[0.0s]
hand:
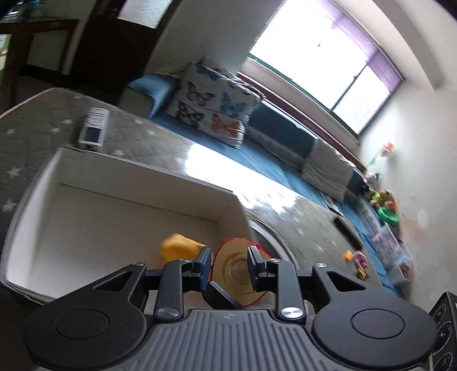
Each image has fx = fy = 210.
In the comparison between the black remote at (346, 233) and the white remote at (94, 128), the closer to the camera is the white remote.
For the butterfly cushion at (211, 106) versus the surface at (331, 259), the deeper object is the butterfly cushion at (211, 106).
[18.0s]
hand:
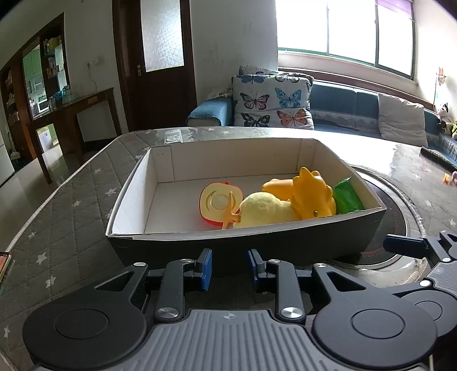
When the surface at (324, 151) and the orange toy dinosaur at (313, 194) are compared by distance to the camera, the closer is the orange toy dinosaur at (313, 194).
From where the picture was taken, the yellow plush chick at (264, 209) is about 0.21 m away.
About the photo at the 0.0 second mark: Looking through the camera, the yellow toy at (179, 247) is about 0.23 m away.
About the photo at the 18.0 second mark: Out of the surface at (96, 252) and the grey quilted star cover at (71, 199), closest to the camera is the surface at (96, 252).
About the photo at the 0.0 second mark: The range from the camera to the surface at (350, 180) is 2.10 m.
